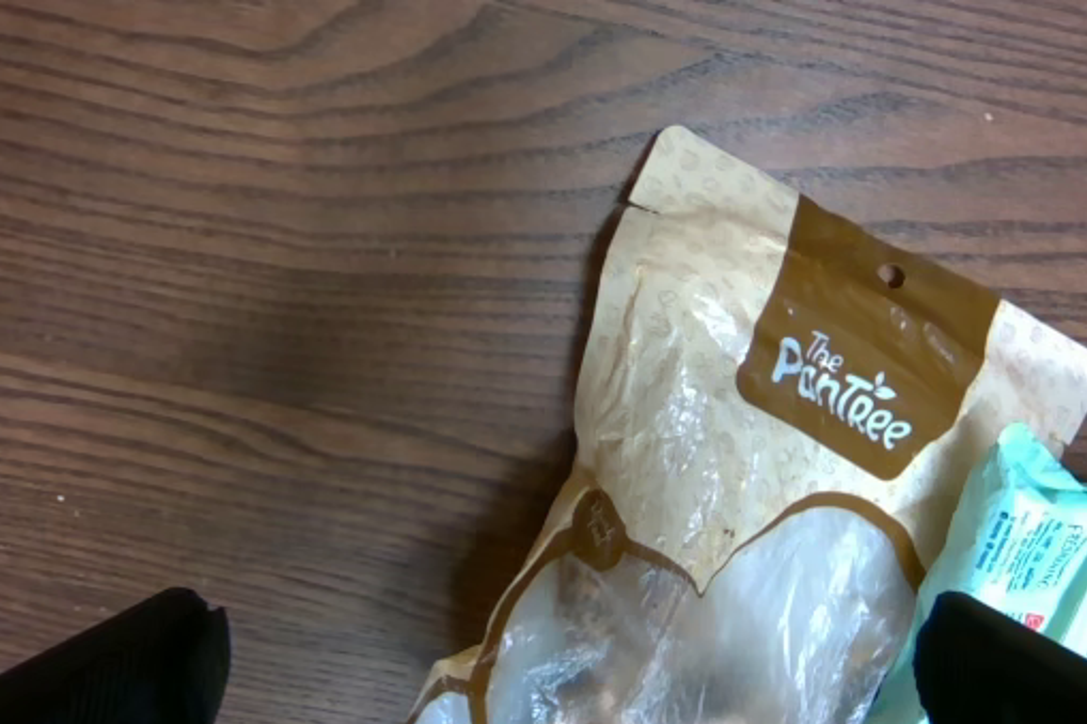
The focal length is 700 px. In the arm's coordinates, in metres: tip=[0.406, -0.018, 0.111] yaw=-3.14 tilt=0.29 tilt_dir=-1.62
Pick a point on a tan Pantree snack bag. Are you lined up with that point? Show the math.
Tan Pantree snack bag: pixel (808, 376)
Where the gripper would land: (537, 433)
Gap right in the picture ~ 0.071 m
Gap up in the picture ~ 0.022 m
Picture right, in the arm's axes = (cos(yaw), sin(yaw)) = (cos(-3.14), sin(-3.14)) = (-1.000, -0.002)
Picture up, in the arm's axes = (-sin(yaw), cos(yaw)) = (0.002, -1.000)
Move = gap right * picture right + gap up * picture up = 0.071 * (-1.000, -0.002) + 0.022 * (0.002, -1.000) = (-0.071, -0.022) m
New position = tip + move = (0.406, -0.018) + (-0.071, -0.022) = (0.335, -0.040) m
Distance to move = sqrt((-0.071)**2 + (-0.022)**2) = 0.074 m
Lined up (within 0.02 m)? 0.074 >= 0.02, so no
